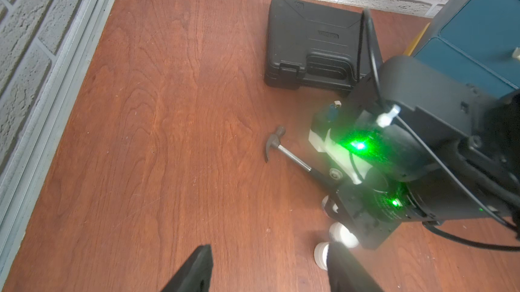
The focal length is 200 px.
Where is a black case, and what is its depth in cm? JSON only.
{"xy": [315, 34], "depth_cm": 39.6}
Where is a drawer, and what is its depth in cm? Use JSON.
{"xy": [497, 24], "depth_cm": 26.0}
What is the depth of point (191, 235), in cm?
28.9
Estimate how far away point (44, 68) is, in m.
0.362
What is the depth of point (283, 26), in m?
0.393
